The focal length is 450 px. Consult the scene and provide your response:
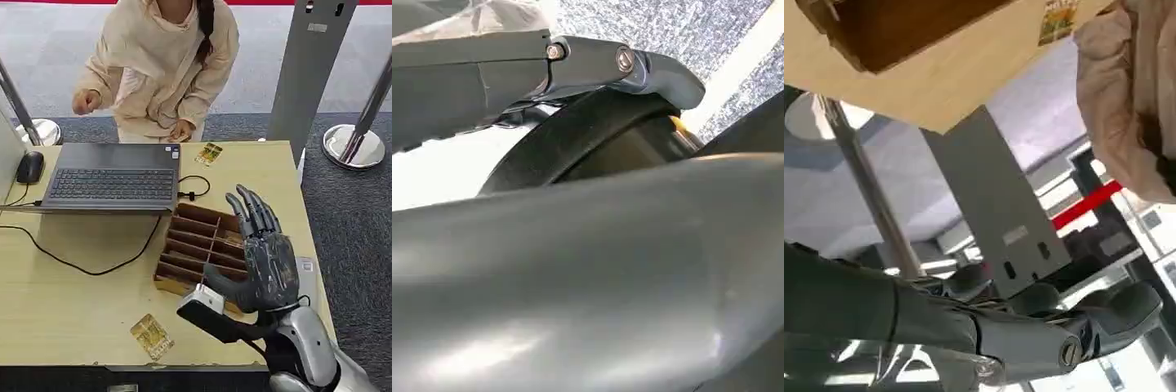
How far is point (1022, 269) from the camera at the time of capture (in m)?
1.208

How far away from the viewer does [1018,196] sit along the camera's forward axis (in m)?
1.287

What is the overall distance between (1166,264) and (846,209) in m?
2.462

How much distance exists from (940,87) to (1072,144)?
3.304 m

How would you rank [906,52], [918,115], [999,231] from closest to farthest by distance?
[906,52], [918,115], [999,231]

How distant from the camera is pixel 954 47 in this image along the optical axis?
533 millimetres

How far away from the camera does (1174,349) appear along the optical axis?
339.7 centimetres

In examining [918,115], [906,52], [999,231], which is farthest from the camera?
[999,231]

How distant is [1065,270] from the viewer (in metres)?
1.167

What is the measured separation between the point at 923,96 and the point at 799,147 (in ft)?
5.485

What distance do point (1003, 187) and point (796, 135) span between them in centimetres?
113.6

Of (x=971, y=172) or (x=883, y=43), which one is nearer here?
(x=883, y=43)

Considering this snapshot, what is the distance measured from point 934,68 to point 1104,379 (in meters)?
3.505

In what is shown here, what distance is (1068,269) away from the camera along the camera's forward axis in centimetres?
116.4

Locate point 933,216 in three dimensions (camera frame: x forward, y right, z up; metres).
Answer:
(3.771, -0.365, -0.164)

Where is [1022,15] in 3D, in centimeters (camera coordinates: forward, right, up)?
(53.7, 5.2, 21.9)

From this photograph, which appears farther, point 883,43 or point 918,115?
point 918,115

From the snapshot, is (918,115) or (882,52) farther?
(918,115)

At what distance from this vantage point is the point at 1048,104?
292.5 centimetres

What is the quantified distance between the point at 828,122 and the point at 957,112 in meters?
1.439

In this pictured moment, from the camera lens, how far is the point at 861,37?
309 mm

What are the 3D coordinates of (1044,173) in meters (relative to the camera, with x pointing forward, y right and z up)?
(3.814, 0.553, 0.192)

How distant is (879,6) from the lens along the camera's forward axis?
0.309 m
